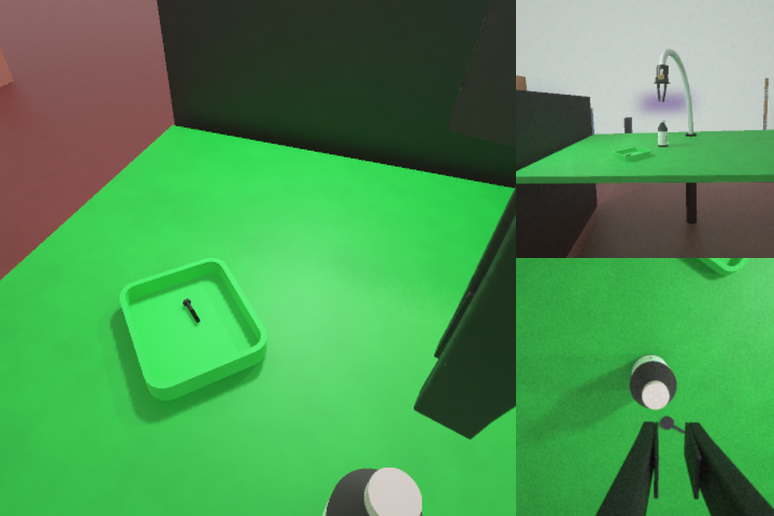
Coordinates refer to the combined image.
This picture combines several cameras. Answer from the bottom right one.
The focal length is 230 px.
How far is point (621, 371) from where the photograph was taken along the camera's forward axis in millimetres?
415

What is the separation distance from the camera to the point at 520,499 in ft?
1.547

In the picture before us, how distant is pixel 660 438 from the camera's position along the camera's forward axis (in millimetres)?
446

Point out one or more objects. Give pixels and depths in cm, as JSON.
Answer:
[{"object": "key", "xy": [669, 424], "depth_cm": 43.6}, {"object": "bottle", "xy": [653, 389], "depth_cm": 25.2}]

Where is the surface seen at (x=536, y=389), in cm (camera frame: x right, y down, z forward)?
(-19.3, 0.4, 42.1)

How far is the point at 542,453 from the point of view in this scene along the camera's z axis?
17.69 inches

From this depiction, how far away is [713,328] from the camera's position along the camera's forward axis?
1.311 feet

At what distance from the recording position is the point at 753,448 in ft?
1.491

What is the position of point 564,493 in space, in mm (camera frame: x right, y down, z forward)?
(-161, 215, 471)

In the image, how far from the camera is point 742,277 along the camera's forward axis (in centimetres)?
38.1

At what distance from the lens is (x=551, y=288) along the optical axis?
38.2cm
